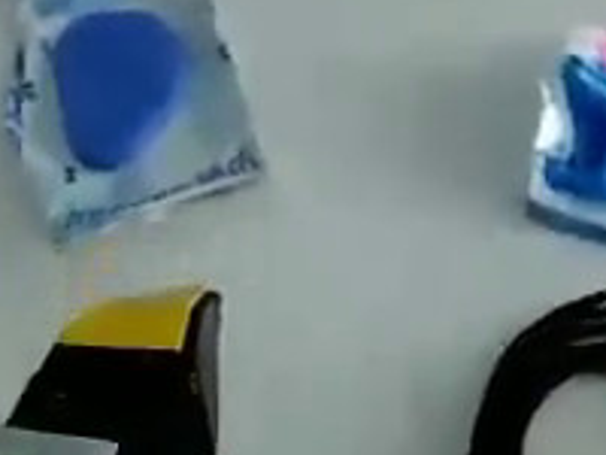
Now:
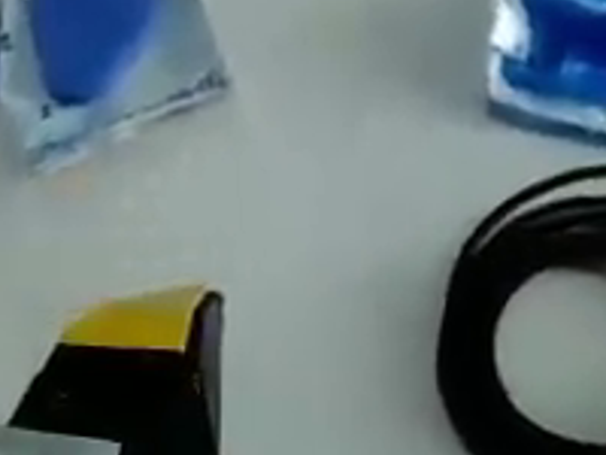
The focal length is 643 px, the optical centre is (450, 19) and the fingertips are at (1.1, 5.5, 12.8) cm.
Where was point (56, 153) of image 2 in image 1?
[81, 225]
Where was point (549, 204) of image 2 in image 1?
[584, 314]
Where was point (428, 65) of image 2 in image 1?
[469, 160]
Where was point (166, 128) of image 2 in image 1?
[198, 211]
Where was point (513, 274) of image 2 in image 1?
[546, 378]
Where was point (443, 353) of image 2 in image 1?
[475, 452]
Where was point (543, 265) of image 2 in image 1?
[575, 371]
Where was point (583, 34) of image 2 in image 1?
out of view
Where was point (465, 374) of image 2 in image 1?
out of view
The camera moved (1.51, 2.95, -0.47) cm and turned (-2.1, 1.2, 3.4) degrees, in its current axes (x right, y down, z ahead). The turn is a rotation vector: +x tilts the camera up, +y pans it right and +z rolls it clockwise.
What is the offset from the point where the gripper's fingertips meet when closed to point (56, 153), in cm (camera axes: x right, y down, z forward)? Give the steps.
In image 1: (81, 225)
Lens distortion: too large to triangulate
Depth by eye: about 23.2 cm
Right of the camera: about -16.8 cm
Down from the camera: about 5.7 cm
Offset = (right, down, depth) - fingertips = (-16.8, 5.7, 23.2) - (1.1, 5.5, 12.8) = (-17.9, 0.2, 10.4) cm
Would closing now pinch that exact spot? no
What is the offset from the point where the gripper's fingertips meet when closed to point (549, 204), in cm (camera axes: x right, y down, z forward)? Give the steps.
In image 1: (584, 314)
Lens distortion: too large to triangulate
Depth by eye: about 22.4 cm
Right of the camera: about 3.6 cm
Down from the camera: about 6.7 cm
Offset = (right, down, depth) - fingertips = (3.6, 6.7, 22.4) - (1.1, 5.5, 12.8) = (2.5, 1.2, 9.6) cm
Would closing now pinch that exact spot? no
